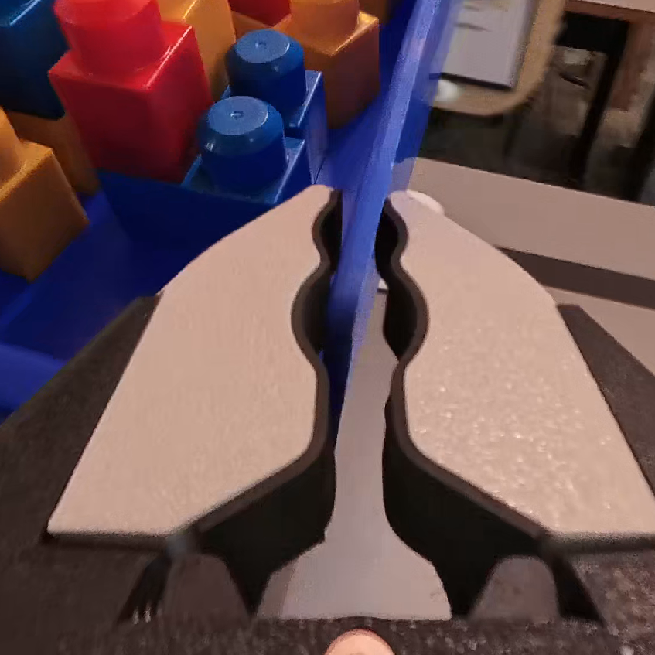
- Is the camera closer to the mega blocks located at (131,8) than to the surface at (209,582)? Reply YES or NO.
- NO
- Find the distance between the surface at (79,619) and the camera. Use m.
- 0.063 m
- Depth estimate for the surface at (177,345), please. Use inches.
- 3.5 in
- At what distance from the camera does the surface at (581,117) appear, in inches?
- 98.5 in
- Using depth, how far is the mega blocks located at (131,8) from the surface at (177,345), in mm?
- 116 mm
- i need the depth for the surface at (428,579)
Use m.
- 0.363 m
